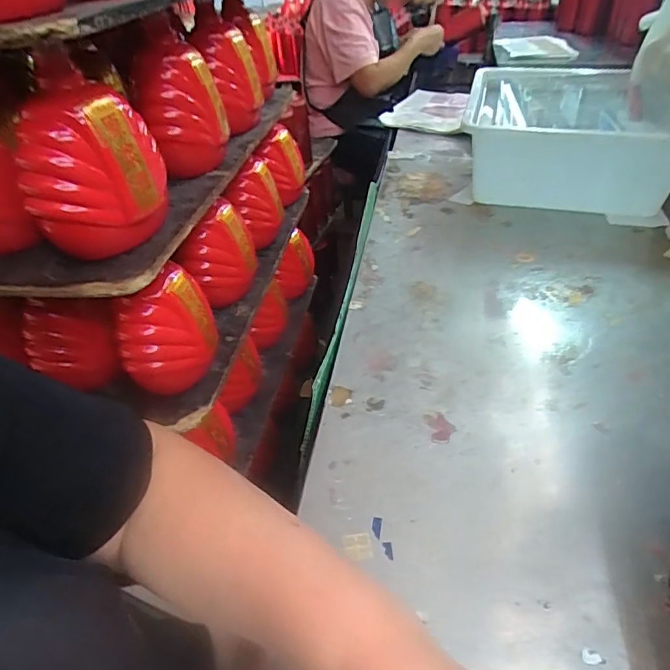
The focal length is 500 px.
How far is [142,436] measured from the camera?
0.33 metres

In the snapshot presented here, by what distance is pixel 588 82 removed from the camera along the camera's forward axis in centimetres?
113.2

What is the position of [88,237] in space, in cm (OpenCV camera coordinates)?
(-20.1, -8.0, 40.9)

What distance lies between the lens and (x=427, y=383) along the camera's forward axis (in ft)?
1.87

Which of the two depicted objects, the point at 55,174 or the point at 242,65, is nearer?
the point at 55,174

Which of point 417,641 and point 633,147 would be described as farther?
point 633,147

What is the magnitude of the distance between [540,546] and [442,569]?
0.280 ft

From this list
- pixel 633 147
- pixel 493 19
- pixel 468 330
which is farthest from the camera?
pixel 493 19

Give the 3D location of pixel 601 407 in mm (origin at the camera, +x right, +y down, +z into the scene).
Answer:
(284, 77, 536)

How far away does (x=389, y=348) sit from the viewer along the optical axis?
612 mm

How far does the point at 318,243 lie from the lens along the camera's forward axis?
1474 millimetres

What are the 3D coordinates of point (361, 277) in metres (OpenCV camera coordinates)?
(0.040, -0.085, 0.743)

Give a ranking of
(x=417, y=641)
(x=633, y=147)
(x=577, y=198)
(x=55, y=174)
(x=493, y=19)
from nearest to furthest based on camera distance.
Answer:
(x=417, y=641), (x=55, y=174), (x=633, y=147), (x=577, y=198), (x=493, y=19)

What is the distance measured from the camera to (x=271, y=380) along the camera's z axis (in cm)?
83.1

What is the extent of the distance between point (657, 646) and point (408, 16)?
1.63 metres

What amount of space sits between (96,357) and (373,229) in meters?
0.51

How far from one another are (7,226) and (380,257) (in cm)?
50.0

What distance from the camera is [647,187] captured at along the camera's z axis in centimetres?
88.6

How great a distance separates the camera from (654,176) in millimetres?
855

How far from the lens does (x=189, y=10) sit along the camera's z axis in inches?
25.01

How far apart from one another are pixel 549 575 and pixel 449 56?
1.35 metres

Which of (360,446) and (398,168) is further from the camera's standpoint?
(398,168)

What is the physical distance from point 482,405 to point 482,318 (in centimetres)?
16.4
